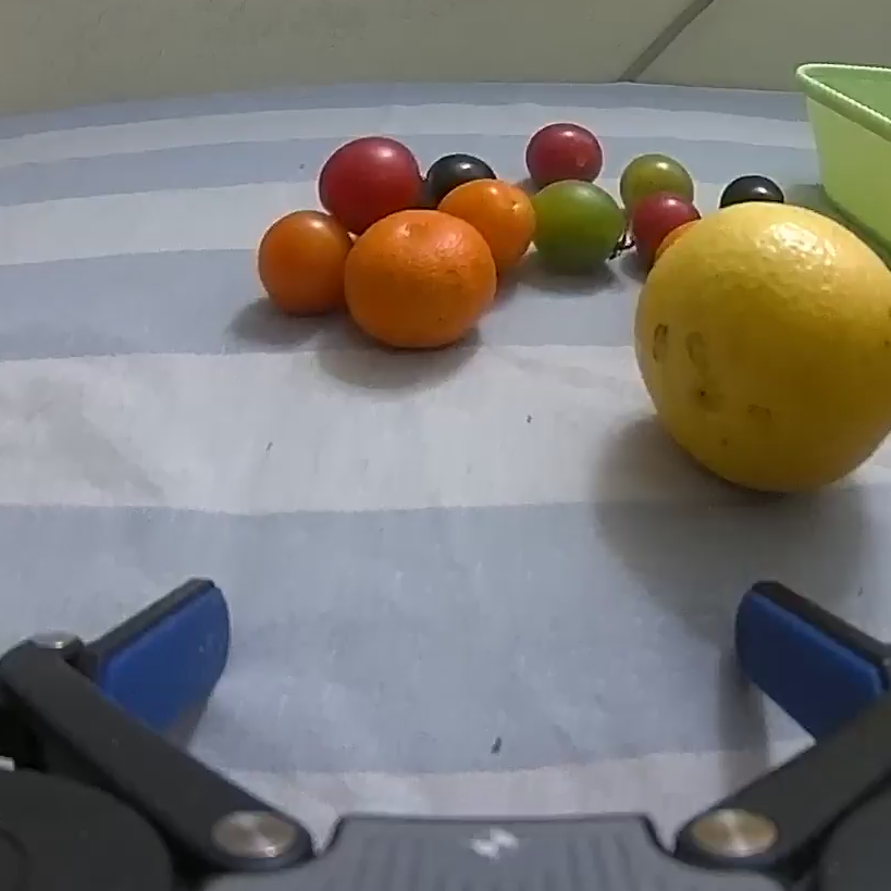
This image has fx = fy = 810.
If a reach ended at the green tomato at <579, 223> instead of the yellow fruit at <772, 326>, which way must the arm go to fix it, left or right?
right
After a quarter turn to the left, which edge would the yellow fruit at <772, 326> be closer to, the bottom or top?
top
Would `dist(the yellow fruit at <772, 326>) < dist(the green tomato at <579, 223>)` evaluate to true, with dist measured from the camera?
yes
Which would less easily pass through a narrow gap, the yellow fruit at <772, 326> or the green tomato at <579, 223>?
the yellow fruit
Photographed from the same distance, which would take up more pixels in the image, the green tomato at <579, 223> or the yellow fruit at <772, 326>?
the yellow fruit
